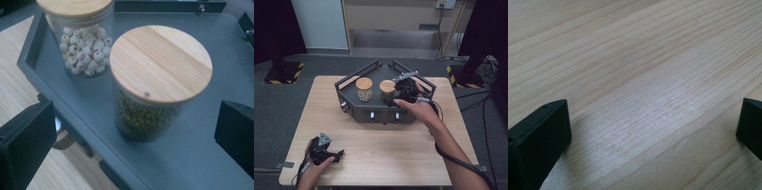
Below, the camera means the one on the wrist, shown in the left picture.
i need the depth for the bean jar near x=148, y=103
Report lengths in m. The camera is separated from the bean jar near x=148, y=103 by 0.10 metres.
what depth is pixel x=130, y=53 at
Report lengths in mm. Pixel x=130, y=53 has a depth from the camera of 111 millimetres.
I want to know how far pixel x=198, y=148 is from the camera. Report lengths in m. Pixel x=198, y=148 lies at roughly 0.16 metres from the camera.
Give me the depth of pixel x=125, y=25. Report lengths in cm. The distance between the lens and pixel x=125, y=25 is 24 centimetres.
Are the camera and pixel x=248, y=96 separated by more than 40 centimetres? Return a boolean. false
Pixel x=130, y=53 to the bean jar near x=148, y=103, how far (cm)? Pixel x=130, y=53 and the bean jar near x=148, y=103 sit about 4 centimetres from each other.
